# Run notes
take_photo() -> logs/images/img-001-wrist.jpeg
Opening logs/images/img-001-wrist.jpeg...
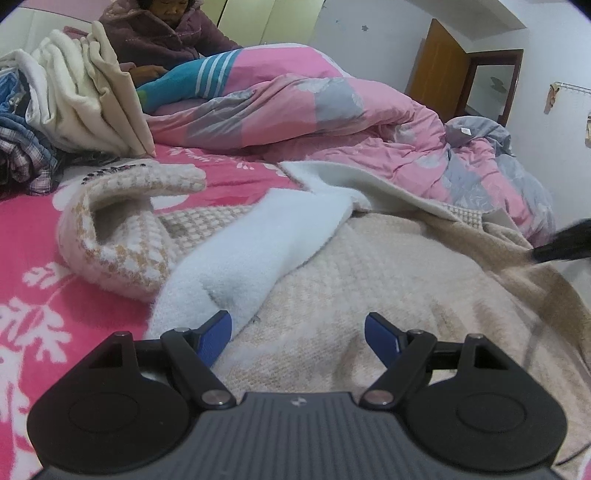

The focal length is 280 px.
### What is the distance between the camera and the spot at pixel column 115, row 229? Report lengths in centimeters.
15.3cm

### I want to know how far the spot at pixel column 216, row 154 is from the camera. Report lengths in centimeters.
57.0cm

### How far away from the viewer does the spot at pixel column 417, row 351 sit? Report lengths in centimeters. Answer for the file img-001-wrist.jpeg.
8.0cm

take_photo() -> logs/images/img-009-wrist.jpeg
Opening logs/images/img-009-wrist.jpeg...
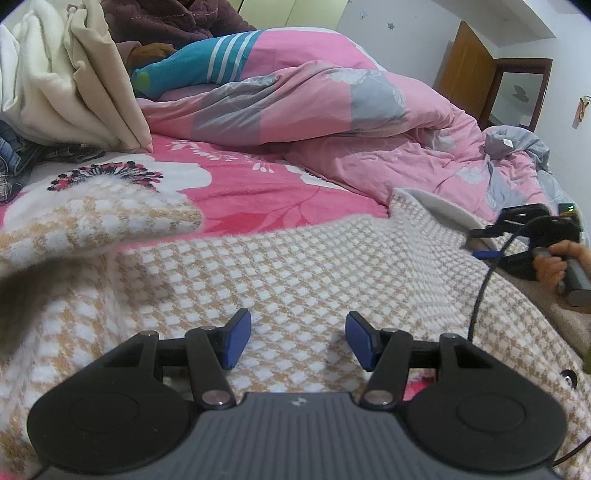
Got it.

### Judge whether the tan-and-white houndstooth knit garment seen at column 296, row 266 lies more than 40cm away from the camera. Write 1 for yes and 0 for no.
0

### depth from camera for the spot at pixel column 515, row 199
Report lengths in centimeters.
49.6cm

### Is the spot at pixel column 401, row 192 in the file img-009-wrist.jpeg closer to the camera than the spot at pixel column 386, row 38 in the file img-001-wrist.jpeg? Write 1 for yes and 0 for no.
1

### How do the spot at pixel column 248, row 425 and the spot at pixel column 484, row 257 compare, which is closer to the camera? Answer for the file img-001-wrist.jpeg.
The spot at pixel column 248, row 425

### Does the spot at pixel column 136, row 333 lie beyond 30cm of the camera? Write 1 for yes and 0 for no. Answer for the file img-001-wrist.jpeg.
0

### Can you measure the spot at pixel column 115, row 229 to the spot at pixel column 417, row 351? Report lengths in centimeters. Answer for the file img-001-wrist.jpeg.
18.2cm

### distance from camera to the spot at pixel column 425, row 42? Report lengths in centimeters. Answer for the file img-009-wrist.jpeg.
171.2cm

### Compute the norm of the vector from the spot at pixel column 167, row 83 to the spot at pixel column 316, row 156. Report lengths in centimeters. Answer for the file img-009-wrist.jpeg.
38.0cm

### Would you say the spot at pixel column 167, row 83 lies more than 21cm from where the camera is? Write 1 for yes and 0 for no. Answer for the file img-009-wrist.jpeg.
1

